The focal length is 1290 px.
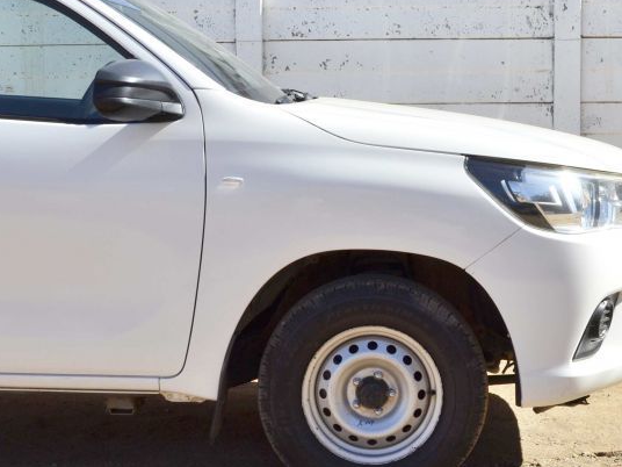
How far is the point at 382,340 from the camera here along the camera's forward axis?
15.0 feet

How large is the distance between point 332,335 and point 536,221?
2.68ft

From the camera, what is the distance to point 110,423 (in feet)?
19.2

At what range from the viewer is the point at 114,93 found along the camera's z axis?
4.40m

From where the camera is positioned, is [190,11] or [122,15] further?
[190,11]

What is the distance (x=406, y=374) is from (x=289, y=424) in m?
0.45

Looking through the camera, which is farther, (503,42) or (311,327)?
(503,42)

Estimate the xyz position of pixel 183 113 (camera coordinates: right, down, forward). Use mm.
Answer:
(-446, -421, 4518)

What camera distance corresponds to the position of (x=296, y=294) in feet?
15.5

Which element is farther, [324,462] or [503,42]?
[503,42]

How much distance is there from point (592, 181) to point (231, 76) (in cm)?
140

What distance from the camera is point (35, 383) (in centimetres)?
455

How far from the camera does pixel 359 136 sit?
14.8 feet

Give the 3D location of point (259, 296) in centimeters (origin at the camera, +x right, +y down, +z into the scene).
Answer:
(-18, 23, 462)

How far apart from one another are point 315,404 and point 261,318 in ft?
1.51

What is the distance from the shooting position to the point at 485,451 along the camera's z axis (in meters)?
5.32

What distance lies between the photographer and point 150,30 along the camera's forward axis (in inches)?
188

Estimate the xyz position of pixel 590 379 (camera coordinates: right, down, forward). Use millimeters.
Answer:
(979, 511, 4508)

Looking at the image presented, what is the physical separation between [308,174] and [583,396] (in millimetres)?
1263

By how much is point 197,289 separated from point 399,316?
709 mm

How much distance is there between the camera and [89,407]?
243 inches
